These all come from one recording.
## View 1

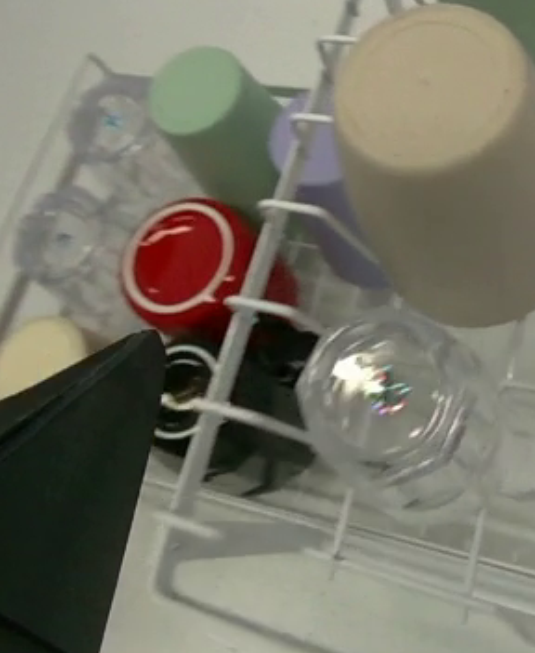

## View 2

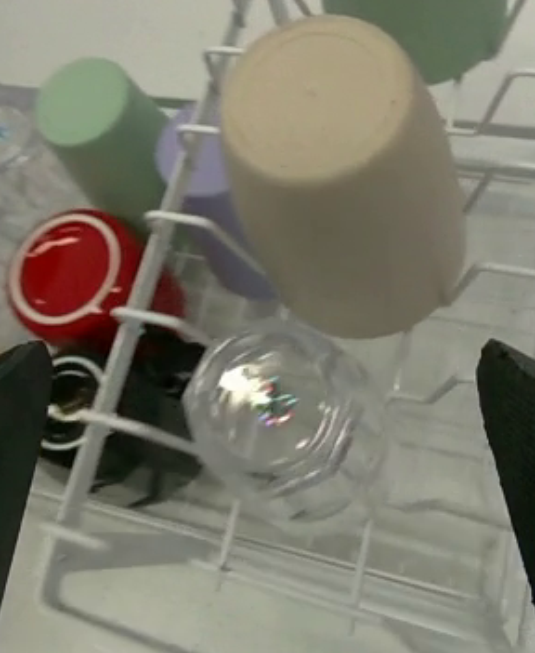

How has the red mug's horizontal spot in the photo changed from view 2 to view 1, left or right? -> Right
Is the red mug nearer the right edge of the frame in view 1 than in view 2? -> Yes
